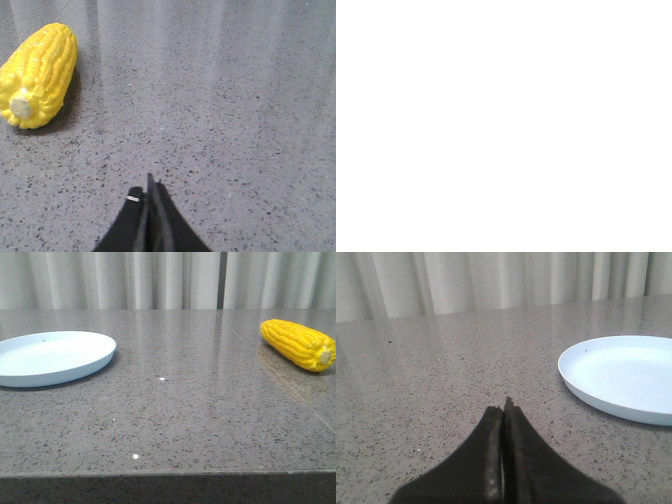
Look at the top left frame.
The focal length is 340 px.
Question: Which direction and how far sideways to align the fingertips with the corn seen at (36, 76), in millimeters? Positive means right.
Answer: -78

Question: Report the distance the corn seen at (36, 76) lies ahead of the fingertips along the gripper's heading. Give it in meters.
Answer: 0.13

